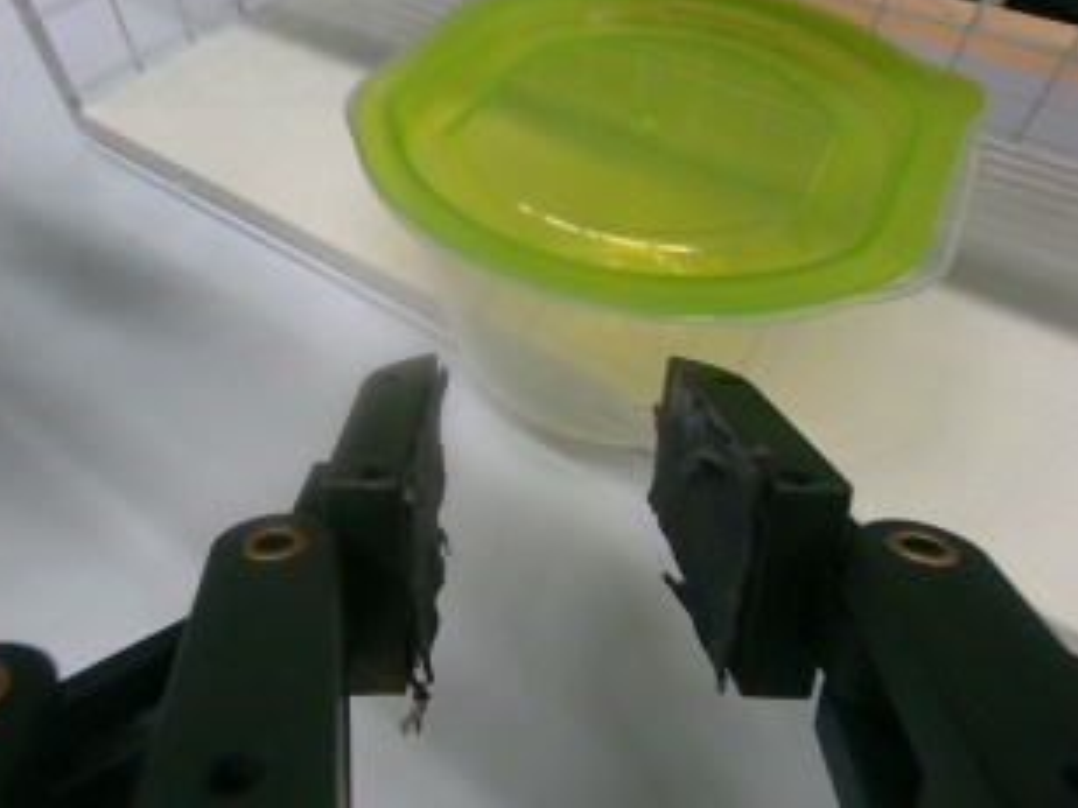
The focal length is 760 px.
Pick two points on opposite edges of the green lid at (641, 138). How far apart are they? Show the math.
Actual size ≈ 10.5 cm
Endpoints: (367, 78), (938, 205)
Size in the image = √((938 − 367)² + (205 − 78)²) = 585 px
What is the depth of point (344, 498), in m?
0.075
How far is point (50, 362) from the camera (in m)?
0.207
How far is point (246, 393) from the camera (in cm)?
19.8
